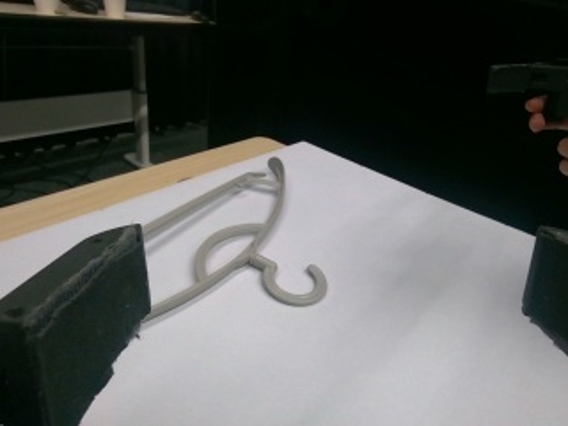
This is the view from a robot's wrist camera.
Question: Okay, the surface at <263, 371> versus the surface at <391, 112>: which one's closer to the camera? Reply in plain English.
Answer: The surface at <263, 371>, by the look of it.

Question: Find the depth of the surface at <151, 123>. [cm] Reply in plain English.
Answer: I'd say 242.3 centimeters.

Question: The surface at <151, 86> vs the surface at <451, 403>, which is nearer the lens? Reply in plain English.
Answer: The surface at <451, 403> is closer to the camera.

